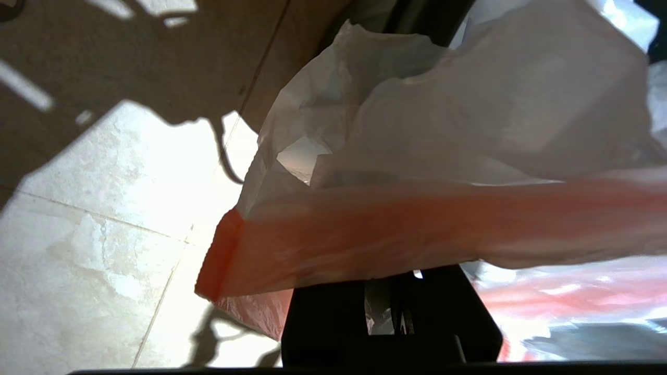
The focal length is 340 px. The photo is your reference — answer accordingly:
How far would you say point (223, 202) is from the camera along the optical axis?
39.5 cm

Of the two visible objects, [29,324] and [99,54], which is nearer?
[99,54]

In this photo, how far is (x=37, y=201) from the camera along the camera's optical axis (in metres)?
0.356

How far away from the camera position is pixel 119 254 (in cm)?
39.9

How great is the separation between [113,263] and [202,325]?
5.66 inches

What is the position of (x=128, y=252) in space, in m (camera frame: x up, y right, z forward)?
(-0.072, -0.241, 0.399)

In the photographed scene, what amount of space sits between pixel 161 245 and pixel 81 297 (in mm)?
125

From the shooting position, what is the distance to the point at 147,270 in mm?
414

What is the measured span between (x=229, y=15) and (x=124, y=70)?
4.39 inches

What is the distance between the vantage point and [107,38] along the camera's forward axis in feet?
1.001

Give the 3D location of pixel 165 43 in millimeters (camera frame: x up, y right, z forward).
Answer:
(138, -155, 315)

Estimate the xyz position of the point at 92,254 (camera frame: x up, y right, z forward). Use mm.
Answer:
(-73, -279, 392)

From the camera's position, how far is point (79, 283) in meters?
0.406

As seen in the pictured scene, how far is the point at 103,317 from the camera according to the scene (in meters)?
0.432

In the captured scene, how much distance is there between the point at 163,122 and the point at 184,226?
0.124 metres

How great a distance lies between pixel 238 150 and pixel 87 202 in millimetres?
173

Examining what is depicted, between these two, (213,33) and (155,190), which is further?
(155,190)

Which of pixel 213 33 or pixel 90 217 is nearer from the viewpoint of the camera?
pixel 213 33

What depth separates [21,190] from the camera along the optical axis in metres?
0.349

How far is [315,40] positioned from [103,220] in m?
0.303

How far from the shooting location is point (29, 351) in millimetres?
435
